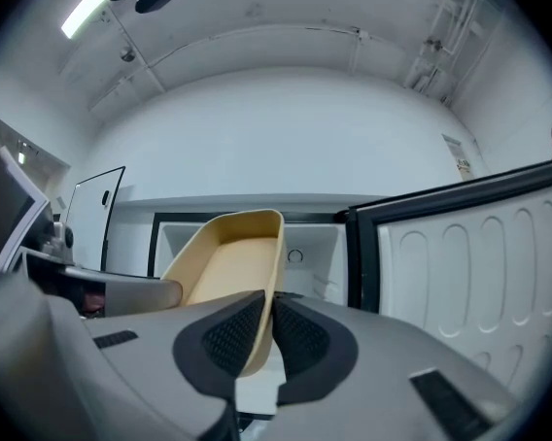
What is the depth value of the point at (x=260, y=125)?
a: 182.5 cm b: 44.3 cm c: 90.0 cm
c: 90.0 cm
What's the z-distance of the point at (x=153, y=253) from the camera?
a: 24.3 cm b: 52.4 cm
a: 24.3 cm
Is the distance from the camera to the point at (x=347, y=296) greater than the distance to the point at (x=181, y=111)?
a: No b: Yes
a: No
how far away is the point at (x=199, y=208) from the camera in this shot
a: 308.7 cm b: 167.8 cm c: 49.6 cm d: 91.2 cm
d: 91.2 cm
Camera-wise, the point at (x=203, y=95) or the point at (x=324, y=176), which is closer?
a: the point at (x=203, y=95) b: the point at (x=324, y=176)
b: the point at (x=324, y=176)
